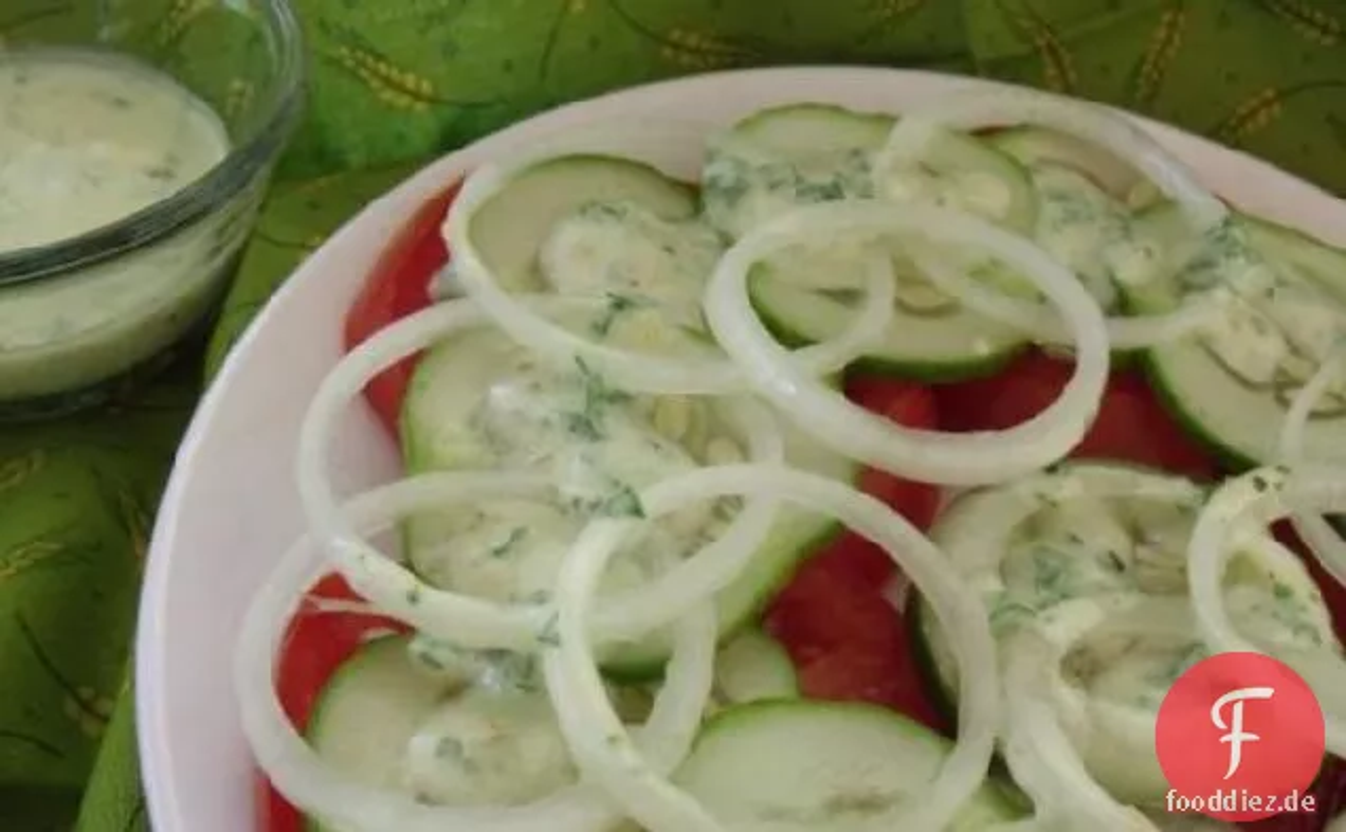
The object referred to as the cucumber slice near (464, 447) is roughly 59 mm long.
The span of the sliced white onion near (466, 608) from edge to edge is 60 mm.
